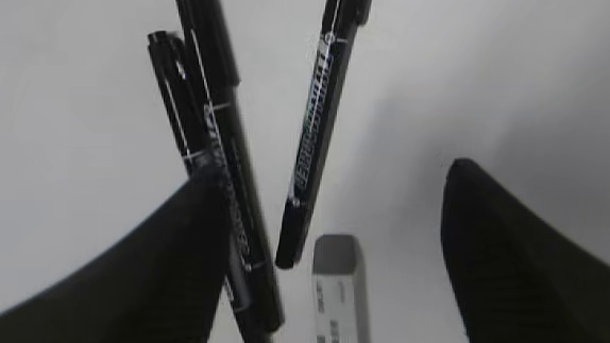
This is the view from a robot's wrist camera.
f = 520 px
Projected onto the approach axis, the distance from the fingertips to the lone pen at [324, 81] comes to 0.070 metres.
